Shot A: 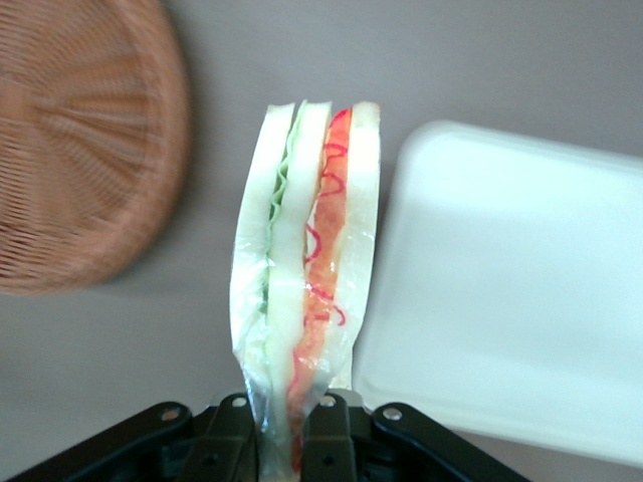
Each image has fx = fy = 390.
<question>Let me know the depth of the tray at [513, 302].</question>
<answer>By my estimate, the tray at [513, 302] is 13.1 in from the camera.</answer>
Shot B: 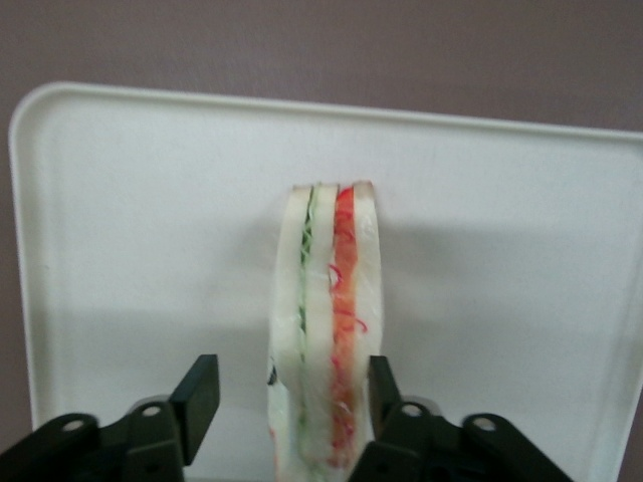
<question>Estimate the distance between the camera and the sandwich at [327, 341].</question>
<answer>The sandwich at [327, 341] appears at a camera distance of 6.5 in.</answer>
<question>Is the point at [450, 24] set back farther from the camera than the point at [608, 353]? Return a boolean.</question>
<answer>false</answer>
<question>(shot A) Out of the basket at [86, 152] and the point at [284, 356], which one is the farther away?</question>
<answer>Of the basket at [86, 152] and the point at [284, 356], the one sitting further away is the basket at [86, 152].</answer>
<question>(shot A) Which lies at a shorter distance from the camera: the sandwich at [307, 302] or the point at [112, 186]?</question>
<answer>From the camera's viewpoint, the closer of the sandwich at [307, 302] and the point at [112, 186] is the sandwich at [307, 302].</answer>
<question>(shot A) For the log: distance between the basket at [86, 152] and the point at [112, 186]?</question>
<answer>The actual distance between the basket at [86, 152] and the point at [112, 186] is close to 1.3 in.</answer>
